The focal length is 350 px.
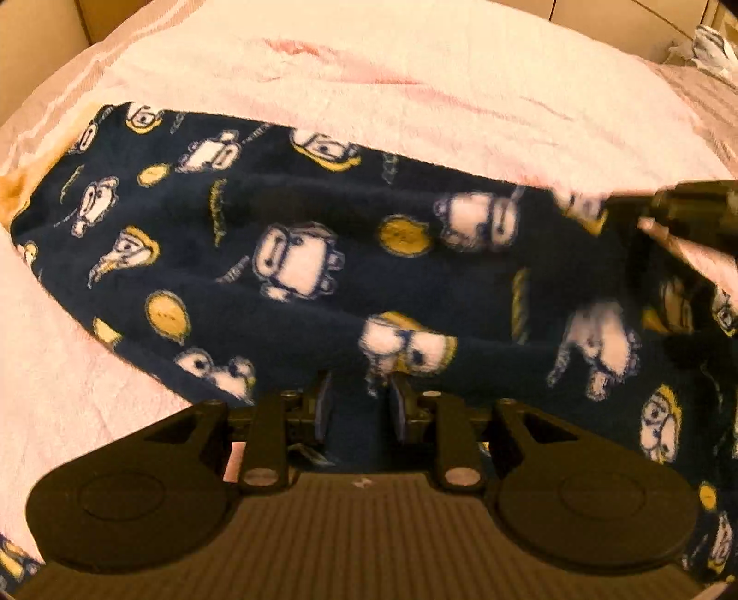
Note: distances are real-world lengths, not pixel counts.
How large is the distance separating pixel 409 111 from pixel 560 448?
0.816 ft

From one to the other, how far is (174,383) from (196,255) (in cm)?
7.5

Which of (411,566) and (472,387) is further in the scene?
(472,387)

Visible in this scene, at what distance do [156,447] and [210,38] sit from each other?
47.7 centimetres

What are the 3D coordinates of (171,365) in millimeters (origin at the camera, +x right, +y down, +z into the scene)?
(-100, 36, 157)

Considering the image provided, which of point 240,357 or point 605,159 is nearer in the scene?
point 240,357

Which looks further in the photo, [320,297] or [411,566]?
[320,297]

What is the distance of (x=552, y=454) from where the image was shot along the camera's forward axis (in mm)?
63

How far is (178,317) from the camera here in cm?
16.3

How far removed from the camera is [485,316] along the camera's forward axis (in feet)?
0.555

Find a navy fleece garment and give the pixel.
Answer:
[295, 240]

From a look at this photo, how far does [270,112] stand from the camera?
0.781ft

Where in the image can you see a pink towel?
(415, 83)

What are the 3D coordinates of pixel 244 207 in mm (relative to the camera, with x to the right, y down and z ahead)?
(-70, -52, 187)

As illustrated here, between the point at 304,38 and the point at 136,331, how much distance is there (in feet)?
1.135

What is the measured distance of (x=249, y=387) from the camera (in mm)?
154

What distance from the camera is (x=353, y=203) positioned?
183mm

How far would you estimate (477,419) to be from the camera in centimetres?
9.2

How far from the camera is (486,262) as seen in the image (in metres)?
0.178
